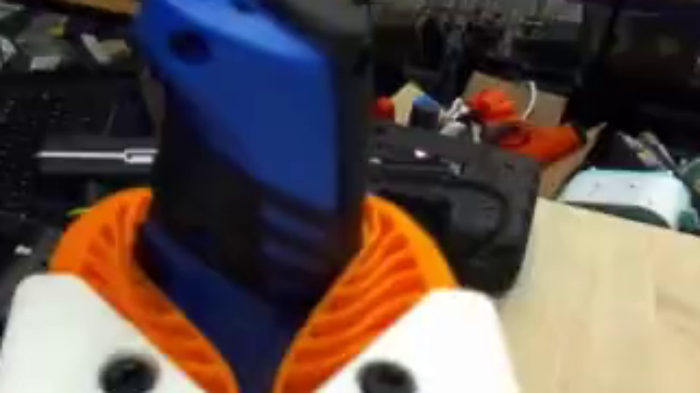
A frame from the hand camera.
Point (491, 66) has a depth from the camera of 307.3 cm.
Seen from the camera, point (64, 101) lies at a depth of 94.8 cm.
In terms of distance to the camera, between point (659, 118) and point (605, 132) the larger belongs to point (659, 118).
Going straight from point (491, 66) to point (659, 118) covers 76.4 cm.
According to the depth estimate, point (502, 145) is 116.9 cm from the camera.
